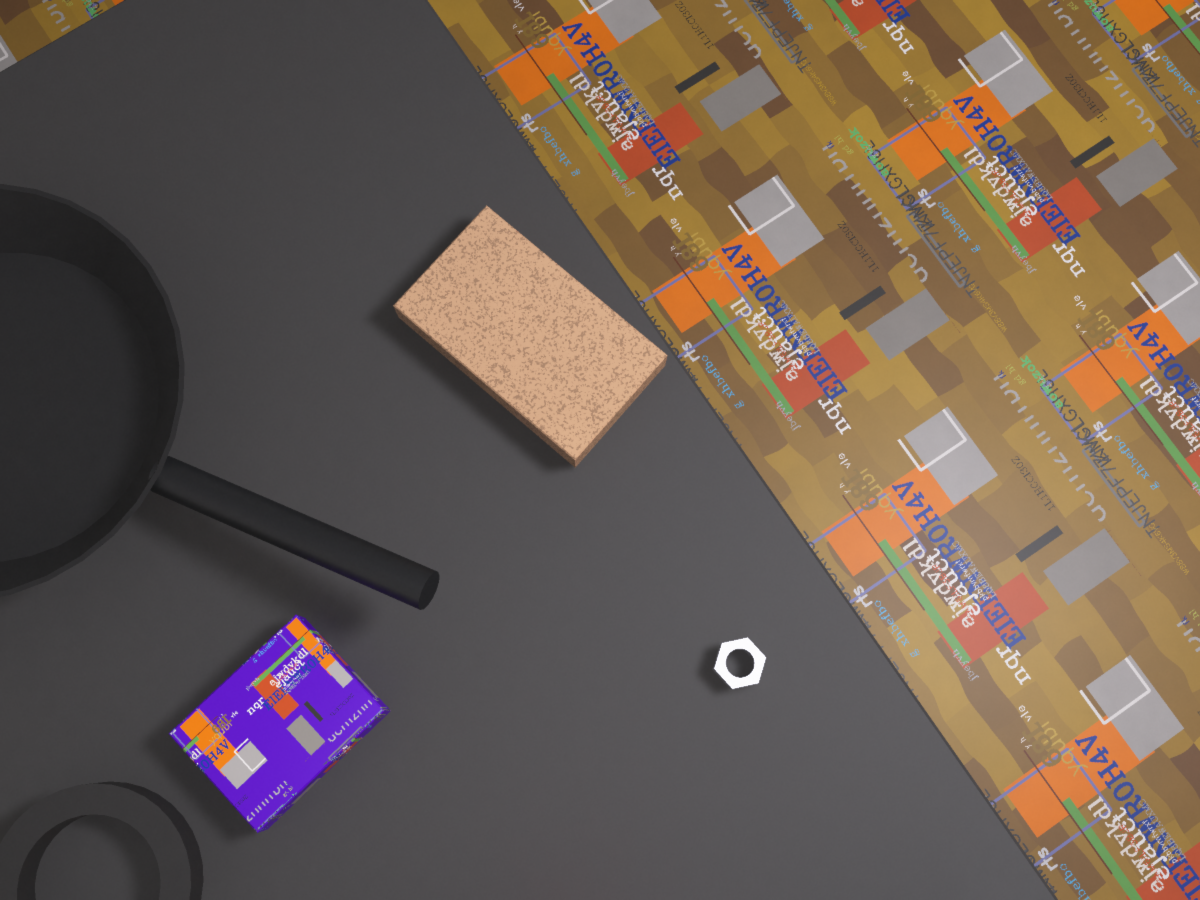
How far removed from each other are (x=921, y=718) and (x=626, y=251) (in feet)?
2.68

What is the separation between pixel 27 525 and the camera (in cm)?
77.7

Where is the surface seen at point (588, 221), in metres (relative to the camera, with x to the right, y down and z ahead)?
(-0.013, -0.251, 1.483)

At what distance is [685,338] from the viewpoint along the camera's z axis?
4.784ft

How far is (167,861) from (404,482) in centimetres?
24.2

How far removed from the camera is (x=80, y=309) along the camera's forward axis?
80.3cm

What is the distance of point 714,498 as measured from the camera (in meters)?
0.79

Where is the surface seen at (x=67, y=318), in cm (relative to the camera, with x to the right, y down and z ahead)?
(-31.6, -7.8, 80.2)

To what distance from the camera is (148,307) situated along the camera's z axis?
783 mm

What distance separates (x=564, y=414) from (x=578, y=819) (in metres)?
0.23

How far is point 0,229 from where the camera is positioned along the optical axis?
796 mm

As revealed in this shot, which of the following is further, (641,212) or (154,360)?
(641,212)

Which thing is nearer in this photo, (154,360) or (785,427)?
(154,360)

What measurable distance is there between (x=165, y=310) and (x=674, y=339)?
0.77 m

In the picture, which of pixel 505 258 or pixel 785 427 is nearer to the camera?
pixel 505 258

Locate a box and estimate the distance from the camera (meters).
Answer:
(279,723), 0.736 meters

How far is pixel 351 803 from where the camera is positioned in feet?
2.47

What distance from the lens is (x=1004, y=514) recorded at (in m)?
1.42
